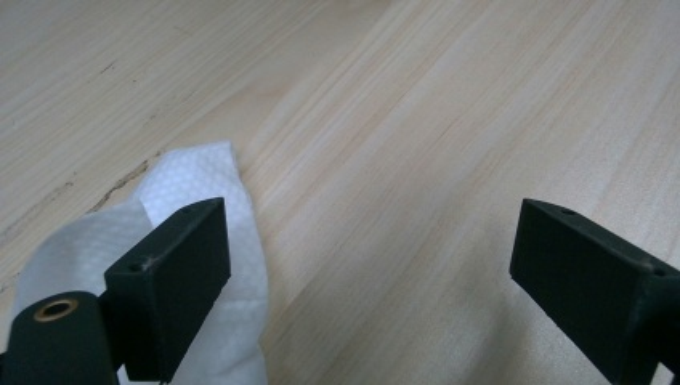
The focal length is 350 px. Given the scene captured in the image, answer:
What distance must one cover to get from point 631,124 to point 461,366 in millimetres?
112

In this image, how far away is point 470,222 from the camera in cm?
12.3

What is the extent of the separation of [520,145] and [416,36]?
0.076m

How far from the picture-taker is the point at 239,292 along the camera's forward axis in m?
0.100

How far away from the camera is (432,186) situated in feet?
0.432

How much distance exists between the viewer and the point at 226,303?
0.097 m

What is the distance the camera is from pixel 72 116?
18.4 cm

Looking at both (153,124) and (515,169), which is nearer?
(515,169)

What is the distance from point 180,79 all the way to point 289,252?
11.8 cm

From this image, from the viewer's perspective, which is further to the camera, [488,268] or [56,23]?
[56,23]

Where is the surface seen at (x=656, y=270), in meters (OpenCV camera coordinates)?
(0.049, 0.012, 0.054)

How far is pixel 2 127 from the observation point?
189mm

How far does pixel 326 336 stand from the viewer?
11.3cm

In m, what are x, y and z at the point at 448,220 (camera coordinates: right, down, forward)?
(0.039, 0.010, 0.125)

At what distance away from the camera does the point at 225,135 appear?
160mm

